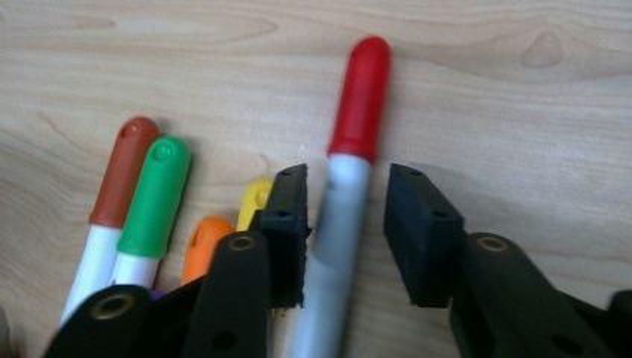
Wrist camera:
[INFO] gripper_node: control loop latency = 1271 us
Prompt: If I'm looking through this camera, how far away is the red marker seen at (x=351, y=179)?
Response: 10.8 cm

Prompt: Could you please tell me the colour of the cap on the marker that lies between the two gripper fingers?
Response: Red

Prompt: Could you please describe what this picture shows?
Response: A black two-fingered gripper is positioned around a red-capped marker on a light wood-grain surface, with several other colourful markers lying to the left.

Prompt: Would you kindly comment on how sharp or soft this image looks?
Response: The image looks somewhat soft and grainy, with little fine detail.

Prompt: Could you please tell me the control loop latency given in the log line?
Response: 1271 us

